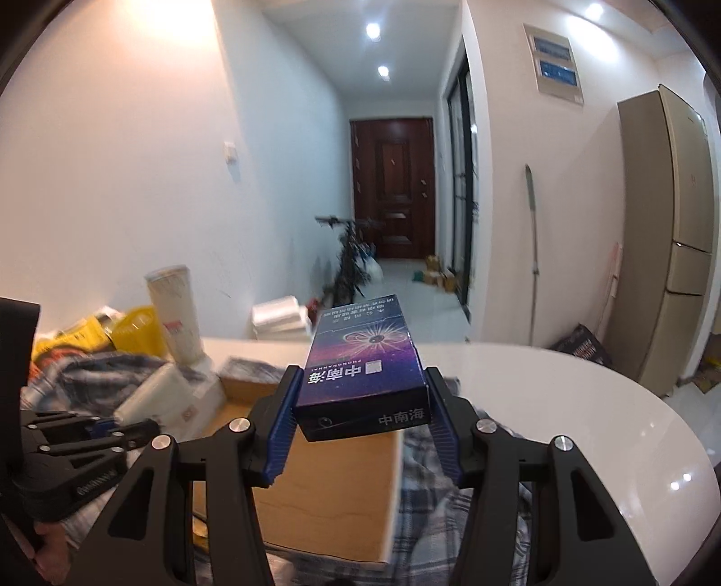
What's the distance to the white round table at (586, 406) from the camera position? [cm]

~27.0 centimetres

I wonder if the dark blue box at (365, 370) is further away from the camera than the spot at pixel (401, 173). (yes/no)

no

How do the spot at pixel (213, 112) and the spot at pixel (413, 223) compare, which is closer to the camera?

the spot at pixel (213, 112)

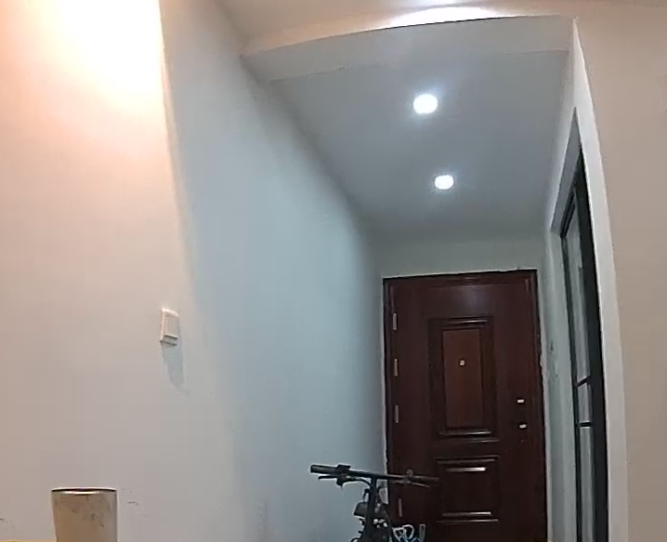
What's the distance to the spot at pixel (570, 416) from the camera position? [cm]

~302.9 centimetres

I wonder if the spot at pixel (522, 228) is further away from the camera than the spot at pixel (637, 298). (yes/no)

yes

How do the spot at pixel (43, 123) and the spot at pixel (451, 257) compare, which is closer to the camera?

the spot at pixel (43, 123)

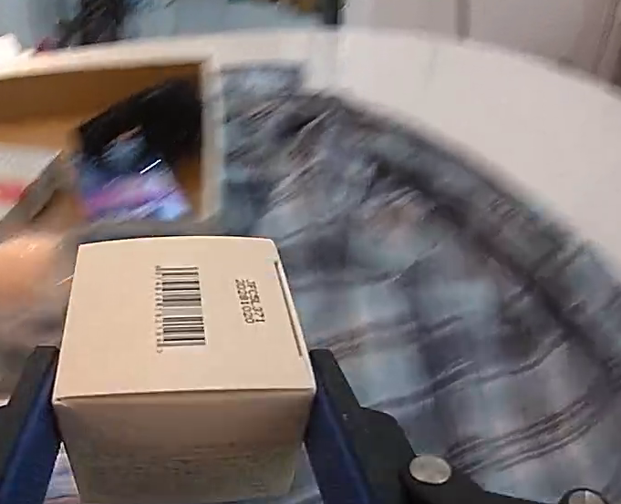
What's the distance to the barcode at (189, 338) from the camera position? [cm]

~11.0 centimetres

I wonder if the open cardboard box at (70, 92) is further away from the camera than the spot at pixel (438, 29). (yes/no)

no

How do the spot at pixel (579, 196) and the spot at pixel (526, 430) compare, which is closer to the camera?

the spot at pixel (526, 430)

